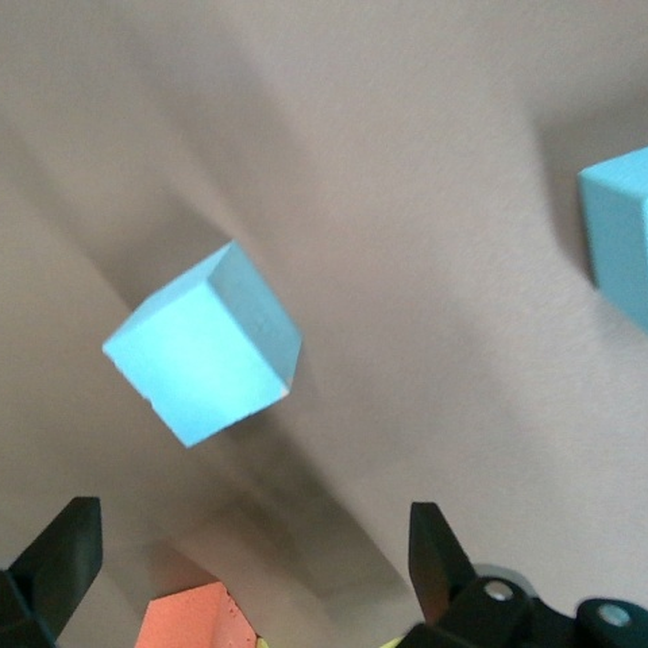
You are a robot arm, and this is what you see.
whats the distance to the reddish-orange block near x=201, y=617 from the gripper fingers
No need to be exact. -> 23 centimeters
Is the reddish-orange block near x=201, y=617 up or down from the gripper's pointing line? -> down
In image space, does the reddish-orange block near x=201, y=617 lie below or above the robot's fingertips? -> below
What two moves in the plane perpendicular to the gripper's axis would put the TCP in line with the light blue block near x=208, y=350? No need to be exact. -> left 2 centimeters and up 5 centimeters
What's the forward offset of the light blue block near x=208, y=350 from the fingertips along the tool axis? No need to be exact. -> 6 centimeters
